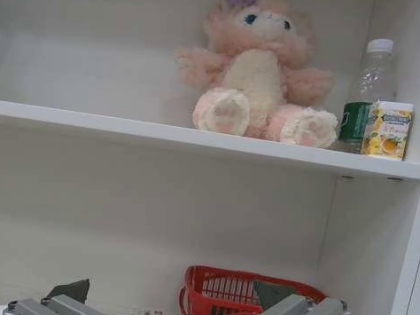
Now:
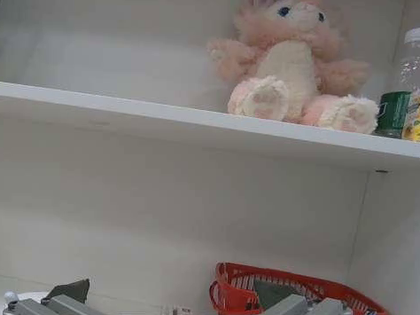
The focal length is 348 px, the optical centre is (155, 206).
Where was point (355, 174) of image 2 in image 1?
[324, 178]
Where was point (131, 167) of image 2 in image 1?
[104, 171]
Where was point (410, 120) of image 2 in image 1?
[369, 131]
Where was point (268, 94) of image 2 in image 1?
[228, 108]
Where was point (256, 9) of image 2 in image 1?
[224, 15]
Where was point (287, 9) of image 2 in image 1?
[254, 17]
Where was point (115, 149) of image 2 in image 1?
[88, 154]
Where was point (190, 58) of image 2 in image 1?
[162, 62]
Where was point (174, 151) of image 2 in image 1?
[146, 155]
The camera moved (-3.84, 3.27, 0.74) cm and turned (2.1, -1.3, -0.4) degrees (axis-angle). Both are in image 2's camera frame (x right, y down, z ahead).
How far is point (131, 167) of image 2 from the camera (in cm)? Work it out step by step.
Same point in image 1: (104, 171)
Lens distortion: small
Corrected for the turn = (104, 171) rotated by (-2.1, 1.3, 0.4) degrees = (112, 184)
Disparity in x = 112 − 131 = -19 px
Pixels from centre = 112 − 155 = -43 px
Depth = (focal length × move right − pixels from centre × move ahead) ÷ disparity = (348 × (-3.84) − (-43) × 0.74) ÷ (-19) = (-1336.32 − (-31.82)) ÷ (-19) = -1304.5 ÷ (-19) = 68.7 cm
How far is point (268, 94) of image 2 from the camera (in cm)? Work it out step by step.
Same point in image 1: (228, 108)
Lens distortion: small
Corrected for the turn = (228, 108) rotated by (-2.1, 1.3, 0.4) degrees = (236, 122)
Disparity in x = 236 − 268 = -32 px
Pixels from centre = 236 − 155 = 81 px
Depth = (focal length × move right − pixels from centre × move ahead) ÷ disparity = (348 × (-3.84) − 81 × 0.74) ÷ (-32) = (-1336.32 − 59.94) ÷ (-32) = -1396.26 ÷ (-32) = 43.6 cm
